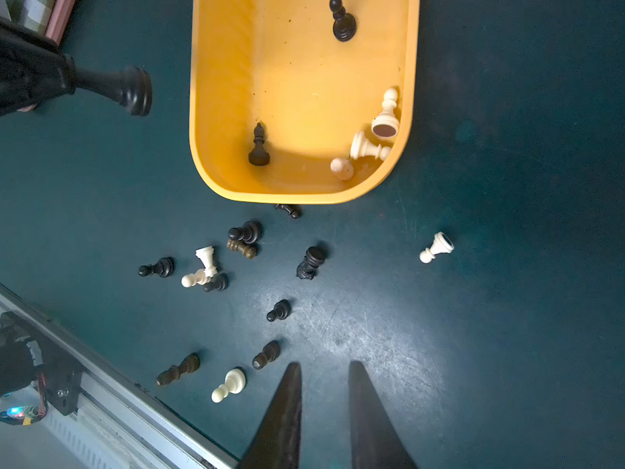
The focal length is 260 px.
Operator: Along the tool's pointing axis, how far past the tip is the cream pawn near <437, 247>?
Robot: 4.3 inches.
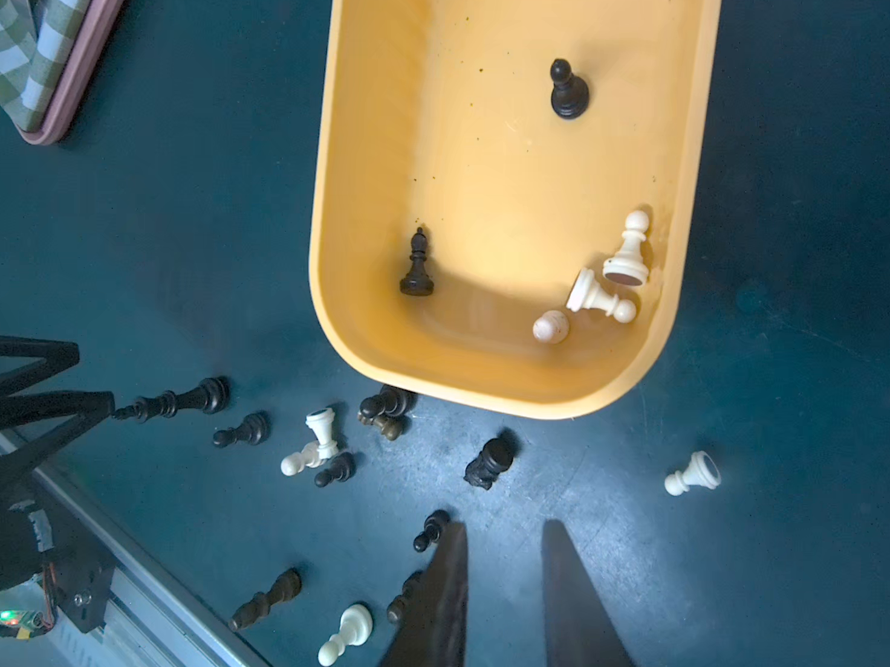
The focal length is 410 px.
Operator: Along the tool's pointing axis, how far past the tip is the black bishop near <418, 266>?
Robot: 6.4 inches.
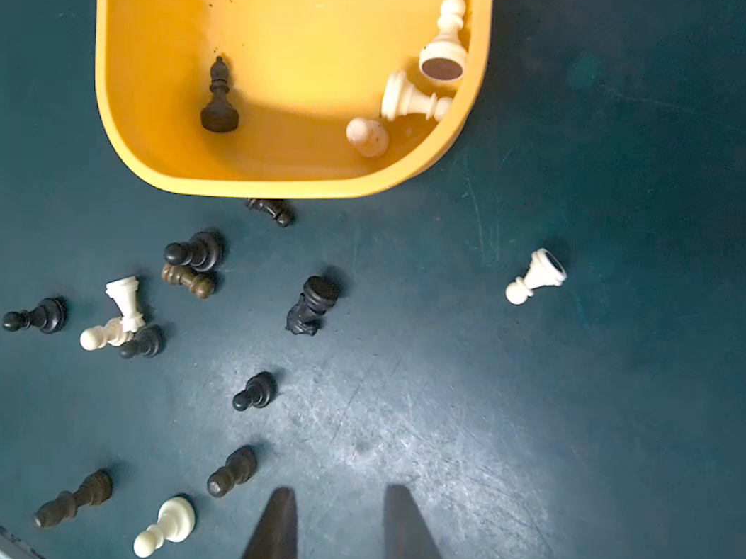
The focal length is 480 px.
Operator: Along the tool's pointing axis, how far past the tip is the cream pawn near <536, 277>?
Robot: 4.5 inches.
